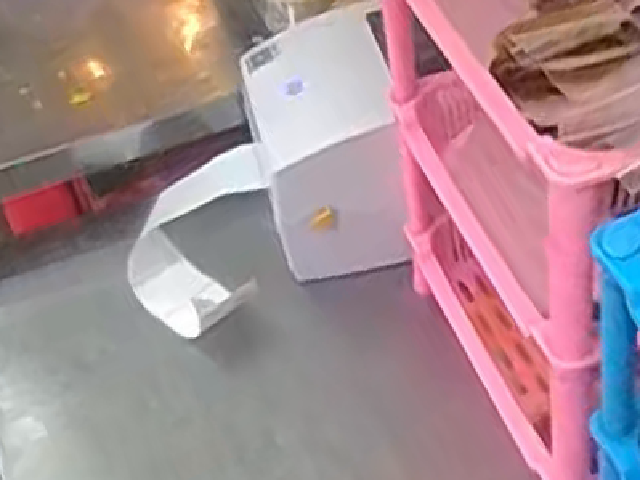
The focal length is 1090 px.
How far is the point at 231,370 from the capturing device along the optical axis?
91.3cm

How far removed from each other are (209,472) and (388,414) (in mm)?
145

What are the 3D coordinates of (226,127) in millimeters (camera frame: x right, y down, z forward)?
(-89, -107, 1046)

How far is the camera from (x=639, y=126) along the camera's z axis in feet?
1.75

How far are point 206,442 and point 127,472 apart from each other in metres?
0.07

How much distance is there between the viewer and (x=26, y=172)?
3.332ft

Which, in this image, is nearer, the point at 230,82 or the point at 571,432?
the point at 571,432

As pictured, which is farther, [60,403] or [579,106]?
[60,403]

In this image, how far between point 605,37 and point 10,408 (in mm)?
571

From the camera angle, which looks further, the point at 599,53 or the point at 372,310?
the point at 372,310

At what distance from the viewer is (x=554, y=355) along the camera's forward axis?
616mm

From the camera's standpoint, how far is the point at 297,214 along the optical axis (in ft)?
3.04

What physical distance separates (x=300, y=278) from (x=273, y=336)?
61 millimetres

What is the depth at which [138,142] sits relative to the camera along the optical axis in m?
1.04

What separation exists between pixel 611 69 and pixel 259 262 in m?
0.52

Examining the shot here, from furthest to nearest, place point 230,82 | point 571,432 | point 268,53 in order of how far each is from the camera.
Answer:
point 230,82 > point 268,53 > point 571,432

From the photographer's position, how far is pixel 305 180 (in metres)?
0.91

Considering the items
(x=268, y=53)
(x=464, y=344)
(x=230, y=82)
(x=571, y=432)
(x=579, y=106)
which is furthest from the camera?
(x=230, y=82)

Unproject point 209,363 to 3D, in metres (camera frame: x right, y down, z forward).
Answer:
(-0.093, 0.104, 0.918)

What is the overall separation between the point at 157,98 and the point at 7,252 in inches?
8.70

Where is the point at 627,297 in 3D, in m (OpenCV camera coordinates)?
(0.133, 0.025, 0.464)

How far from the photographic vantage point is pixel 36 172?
3.353 feet

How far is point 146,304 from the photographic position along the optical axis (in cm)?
94.6
